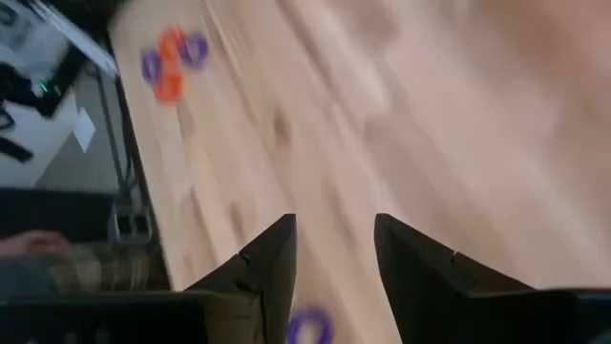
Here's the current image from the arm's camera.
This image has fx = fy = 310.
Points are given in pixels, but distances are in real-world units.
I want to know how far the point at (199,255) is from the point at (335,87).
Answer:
263 millimeters
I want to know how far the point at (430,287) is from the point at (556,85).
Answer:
216 millimeters
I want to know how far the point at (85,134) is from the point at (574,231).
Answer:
3457 millimeters
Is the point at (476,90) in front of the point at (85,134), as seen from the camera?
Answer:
yep
